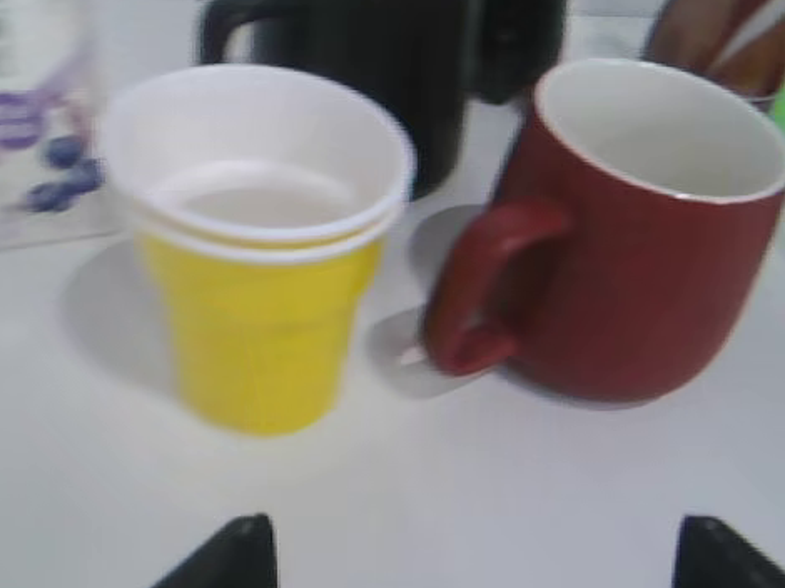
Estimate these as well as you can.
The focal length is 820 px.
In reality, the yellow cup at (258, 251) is 6.4 centimetres wide.
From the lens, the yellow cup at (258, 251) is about 17.9 centimetres away.
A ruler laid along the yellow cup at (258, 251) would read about 9.5 centimetres.
